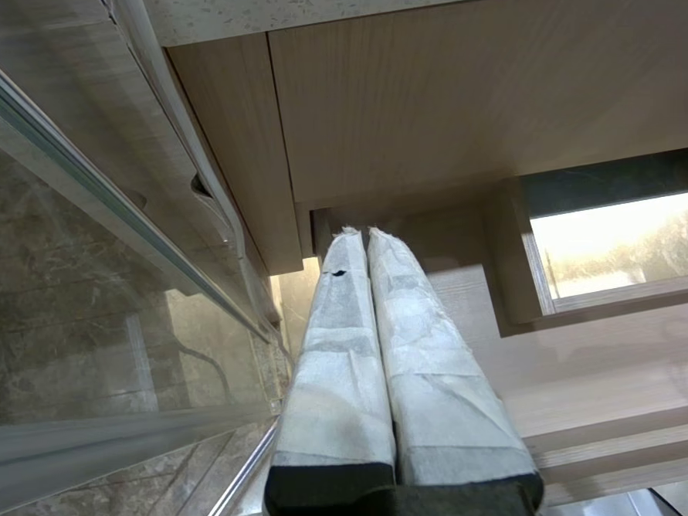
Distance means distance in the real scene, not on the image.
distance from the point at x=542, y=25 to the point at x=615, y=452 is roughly 51.6cm
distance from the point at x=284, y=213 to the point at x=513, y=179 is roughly 33.4cm
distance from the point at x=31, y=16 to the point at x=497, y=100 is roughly 33.7cm
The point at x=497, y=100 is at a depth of 42.0cm.
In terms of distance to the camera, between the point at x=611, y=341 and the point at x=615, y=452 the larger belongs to the point at x=611, y=341.
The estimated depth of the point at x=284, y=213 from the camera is 57.8cm.
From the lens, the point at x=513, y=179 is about 70.8cm away.
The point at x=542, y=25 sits 33.3cm from the camera.
